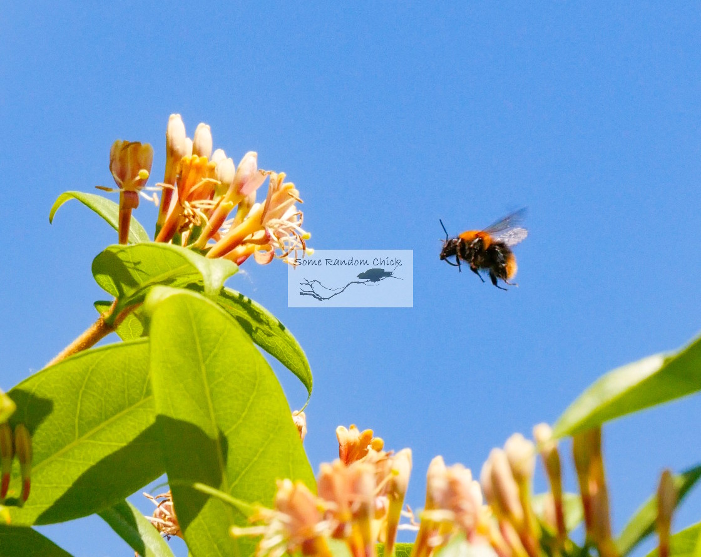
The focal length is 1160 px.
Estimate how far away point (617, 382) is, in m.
0.158
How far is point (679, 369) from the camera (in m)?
0.157
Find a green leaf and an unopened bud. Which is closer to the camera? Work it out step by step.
Green leaf: at (87, 433), depth ~ 20.6 cm
Unopened bud: at (506, 488), depth ~ 16.3 cm
Comparison: 16.3 < 20.6
Closer to the camera: unopened bud
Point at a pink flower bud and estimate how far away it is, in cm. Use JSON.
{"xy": [521, 457], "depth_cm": 16.3}
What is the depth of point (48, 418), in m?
0.204
